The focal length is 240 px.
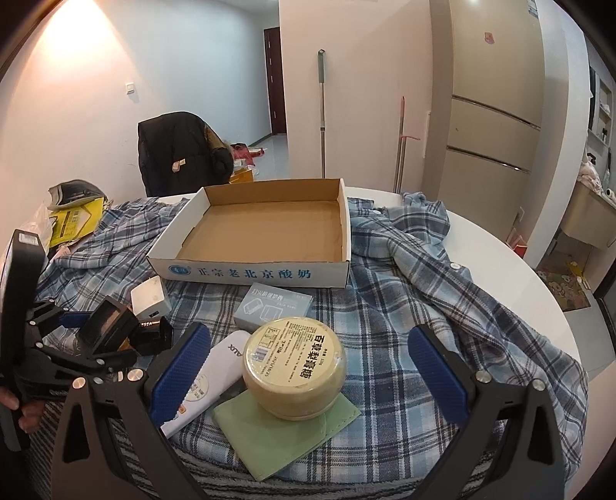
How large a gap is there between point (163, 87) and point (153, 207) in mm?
2114

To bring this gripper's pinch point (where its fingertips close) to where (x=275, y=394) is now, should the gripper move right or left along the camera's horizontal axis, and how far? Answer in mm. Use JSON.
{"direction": "left", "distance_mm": 20}

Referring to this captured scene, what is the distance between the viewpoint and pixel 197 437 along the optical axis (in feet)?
0.435

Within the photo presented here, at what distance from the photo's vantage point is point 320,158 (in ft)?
5.057

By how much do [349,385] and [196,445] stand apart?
0.138 m

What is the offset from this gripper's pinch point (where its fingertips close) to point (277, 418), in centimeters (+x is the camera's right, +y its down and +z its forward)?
(-2.4, 8.4, 1.7)

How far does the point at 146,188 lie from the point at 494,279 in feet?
5.840

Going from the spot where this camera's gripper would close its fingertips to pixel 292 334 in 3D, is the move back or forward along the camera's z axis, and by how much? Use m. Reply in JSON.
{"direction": "forward", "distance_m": 0.031}

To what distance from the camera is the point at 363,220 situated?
0.326 m

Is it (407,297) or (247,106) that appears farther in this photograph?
(247,106)

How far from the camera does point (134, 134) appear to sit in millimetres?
1396

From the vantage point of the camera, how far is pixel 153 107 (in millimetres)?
1481

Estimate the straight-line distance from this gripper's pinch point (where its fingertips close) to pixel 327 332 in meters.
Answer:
0.036

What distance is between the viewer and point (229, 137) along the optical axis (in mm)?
2817

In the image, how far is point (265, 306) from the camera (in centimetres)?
21.7

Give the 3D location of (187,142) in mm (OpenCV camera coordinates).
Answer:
(-735, -701, 1195)

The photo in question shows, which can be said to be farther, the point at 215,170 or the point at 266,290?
the point at 215,170

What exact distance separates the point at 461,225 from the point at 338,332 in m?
0.299

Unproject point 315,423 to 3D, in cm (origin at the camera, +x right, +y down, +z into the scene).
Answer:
(0.6, 12.3, 14.4)

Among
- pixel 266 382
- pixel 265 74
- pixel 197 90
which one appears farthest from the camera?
pixel 265 74

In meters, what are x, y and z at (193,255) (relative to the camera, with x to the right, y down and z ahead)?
(-0.160, -0.003, 0.306)

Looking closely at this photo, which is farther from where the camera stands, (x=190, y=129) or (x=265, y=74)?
(x=265, y=74)

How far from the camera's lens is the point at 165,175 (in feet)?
4.191

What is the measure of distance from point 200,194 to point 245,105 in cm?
349.0

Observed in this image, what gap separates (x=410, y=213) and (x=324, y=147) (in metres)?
1.330

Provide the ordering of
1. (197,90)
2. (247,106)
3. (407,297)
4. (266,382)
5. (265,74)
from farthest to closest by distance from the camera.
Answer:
(265,74)
(247,106)
(197,90)
(407,297)
(266,382)

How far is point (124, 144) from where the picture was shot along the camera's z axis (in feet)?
4.370
